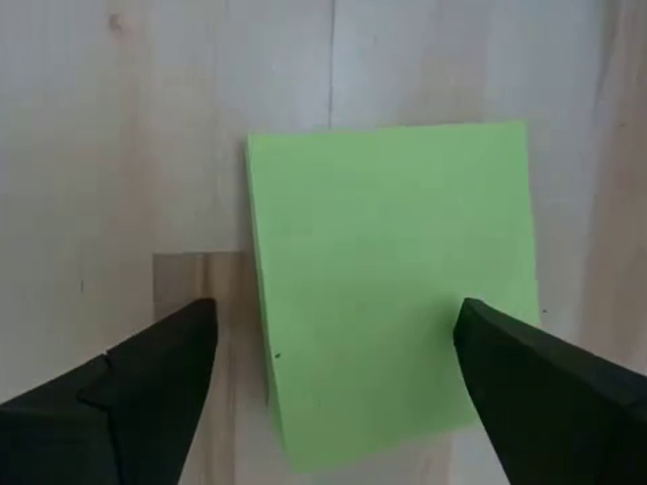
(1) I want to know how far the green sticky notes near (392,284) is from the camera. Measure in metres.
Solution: 0.108
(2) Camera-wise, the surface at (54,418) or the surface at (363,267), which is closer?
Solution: surface at (54,418)
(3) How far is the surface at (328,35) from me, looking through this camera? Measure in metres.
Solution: 0.103
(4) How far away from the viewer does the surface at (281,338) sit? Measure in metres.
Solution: 0.100
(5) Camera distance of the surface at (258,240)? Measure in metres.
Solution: 0.098
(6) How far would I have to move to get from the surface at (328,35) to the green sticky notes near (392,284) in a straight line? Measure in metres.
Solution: 0.062
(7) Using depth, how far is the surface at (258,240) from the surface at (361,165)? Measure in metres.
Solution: 0.031
